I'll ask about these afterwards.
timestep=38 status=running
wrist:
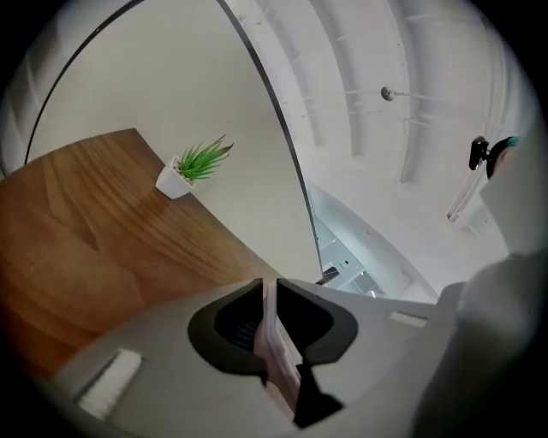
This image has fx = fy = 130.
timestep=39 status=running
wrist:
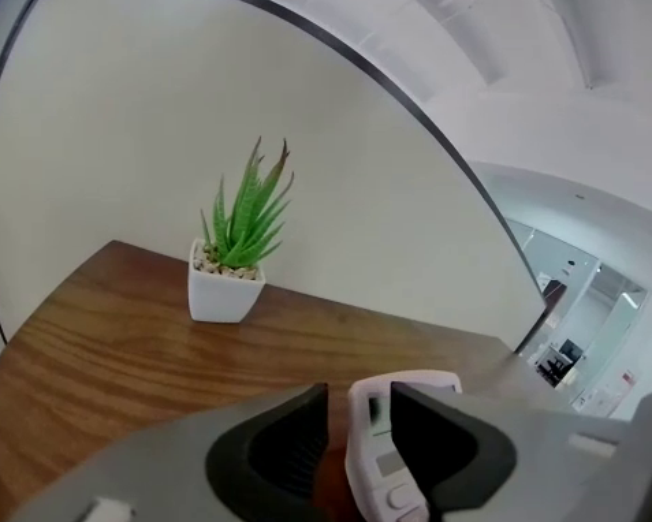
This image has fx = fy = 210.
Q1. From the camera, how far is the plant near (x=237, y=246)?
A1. Around 13.0 cm.

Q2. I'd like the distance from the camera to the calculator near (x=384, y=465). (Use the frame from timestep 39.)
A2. Around 6.7 cm.

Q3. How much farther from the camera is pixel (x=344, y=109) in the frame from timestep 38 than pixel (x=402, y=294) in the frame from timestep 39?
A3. 198.1 cm.

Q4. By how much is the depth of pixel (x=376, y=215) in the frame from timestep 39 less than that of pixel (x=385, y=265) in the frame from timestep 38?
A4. 274.3 cm.

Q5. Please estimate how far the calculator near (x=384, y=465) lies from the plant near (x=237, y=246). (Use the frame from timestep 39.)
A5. Around 14.6 cm.

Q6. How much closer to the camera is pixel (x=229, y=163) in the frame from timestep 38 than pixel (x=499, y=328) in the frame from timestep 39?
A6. 26.9 cm.

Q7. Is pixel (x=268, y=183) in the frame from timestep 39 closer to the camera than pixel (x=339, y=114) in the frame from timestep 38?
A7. Yes.

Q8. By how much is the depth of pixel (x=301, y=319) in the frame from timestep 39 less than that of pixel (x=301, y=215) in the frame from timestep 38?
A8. 26.0 cm.

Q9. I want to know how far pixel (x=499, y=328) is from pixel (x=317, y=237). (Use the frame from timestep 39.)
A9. Around 71.4 cm.

